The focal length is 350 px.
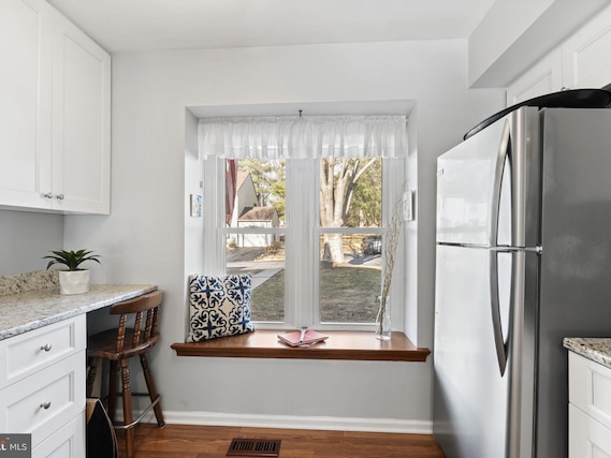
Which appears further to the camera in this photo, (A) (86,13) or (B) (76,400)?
(A) (86,13)

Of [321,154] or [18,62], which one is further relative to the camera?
[321,154]

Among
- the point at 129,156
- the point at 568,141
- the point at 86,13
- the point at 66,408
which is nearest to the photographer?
the point at 568,141

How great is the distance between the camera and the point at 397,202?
244 centimetres

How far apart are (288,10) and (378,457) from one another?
2389mm

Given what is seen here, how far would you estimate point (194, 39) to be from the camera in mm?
2071

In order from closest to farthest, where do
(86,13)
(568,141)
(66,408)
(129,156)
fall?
(568,141), (66,408), (86,13), (129,156)

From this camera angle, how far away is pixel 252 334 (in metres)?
2.38

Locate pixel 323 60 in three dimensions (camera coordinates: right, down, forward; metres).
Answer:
(0.11, -1.02, 2.13)

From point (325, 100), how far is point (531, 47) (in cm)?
104

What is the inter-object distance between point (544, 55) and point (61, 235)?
9.52 ft

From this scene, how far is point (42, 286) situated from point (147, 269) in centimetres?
59

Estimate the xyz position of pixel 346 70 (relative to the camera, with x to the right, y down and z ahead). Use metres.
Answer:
(0.24, -0.95, 2.12)

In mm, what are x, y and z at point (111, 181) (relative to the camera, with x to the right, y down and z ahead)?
(-1233, -300, 2221)

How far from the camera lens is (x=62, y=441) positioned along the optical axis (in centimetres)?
144

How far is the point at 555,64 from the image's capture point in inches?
63.4

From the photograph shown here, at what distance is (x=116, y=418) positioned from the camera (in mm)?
2218

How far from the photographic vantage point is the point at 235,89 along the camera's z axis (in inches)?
85.3

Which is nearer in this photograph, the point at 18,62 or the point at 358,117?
the point at 18,62

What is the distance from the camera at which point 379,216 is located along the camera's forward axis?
98.0 inches

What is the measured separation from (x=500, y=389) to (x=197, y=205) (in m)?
1.93

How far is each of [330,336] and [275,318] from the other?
1.42 ft

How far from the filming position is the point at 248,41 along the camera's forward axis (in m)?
2.09
